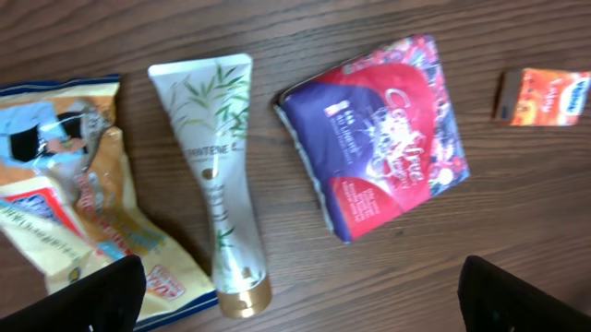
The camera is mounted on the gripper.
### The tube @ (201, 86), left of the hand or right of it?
Left, no doubt.

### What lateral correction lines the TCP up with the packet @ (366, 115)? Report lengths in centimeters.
Something like 5.0 centimeters right.

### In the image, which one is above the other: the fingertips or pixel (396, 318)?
The fingertips appear above pixel (396, 318) in the image.

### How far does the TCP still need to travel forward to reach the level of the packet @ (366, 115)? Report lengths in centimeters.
Roughly 13.8 centimeters ahead of the tips.

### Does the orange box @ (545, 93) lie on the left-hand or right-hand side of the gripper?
I'm going with right.

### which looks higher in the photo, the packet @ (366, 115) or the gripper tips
In the photo, the packet @ (366, 115) appears higher than the gripper tips.

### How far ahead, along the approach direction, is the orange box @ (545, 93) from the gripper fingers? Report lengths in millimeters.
About 208 millimeters, forward only.

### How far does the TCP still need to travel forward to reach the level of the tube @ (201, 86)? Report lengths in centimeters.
It's 15.2 centimeters.

